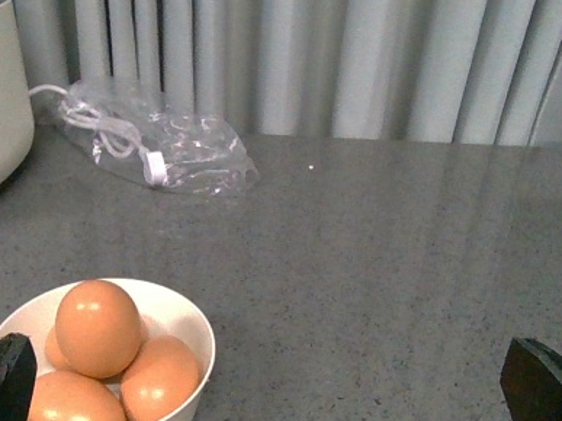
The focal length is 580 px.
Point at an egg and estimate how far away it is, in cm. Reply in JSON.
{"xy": [160, 379], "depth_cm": 28.8}
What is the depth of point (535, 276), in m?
0.448
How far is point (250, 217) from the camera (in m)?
0.518
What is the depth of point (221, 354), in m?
0.364
